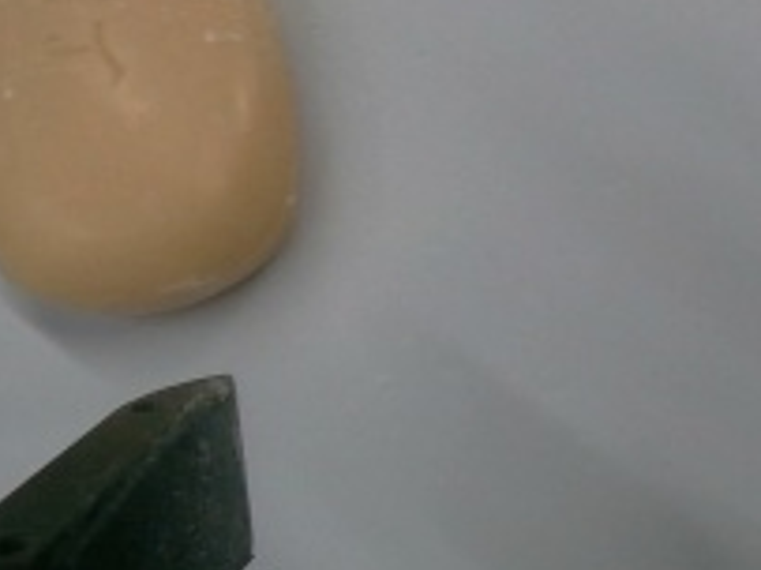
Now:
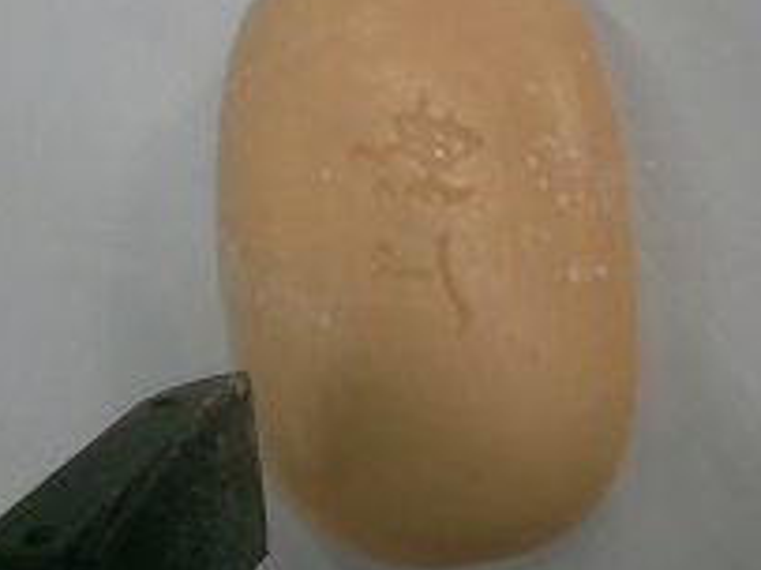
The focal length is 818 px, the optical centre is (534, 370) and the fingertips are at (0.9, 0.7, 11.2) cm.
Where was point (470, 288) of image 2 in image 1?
[122, 53]
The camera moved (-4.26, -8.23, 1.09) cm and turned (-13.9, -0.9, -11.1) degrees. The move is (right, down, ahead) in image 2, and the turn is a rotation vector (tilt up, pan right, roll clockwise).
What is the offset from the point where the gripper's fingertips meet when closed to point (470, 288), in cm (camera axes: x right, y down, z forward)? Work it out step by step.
Same point in image 1: (122, 53)
Lens distortion: small
With the camera's turn undone = (122, 53) rotated by (13.9, 0.9, 11.1) degrees = (176, -288)
Parallax in y = -288 - 288 = -576 px
Pixels from centre = -288 - 370 = -658 px
Depth = (focal length · move down - pixels from centre · move ahead) / parallax = (818 · (-8.23) - (-658) · 1.09) / (-576) = (-6732.14 - (-717.22)) / (-576) = -6014.92 / (-576) = 10.4 cm
Right of the camera = (x - centre x) · depth / focal length = (470 - 534) · 10.4 / 818 = -0.8 cm
Down from the camera = (y - centre y) · depth / focal length = (288 - 370) · 10.4 / 818 = -1.0 cm
From the fingertips = (right, down, depth) - fingertips = (-0.8, -1.0, 10.4) - (0.9, 0.7, 11.2) = (-1.7, -1.7, -0.8) cm
Between the fingers? no
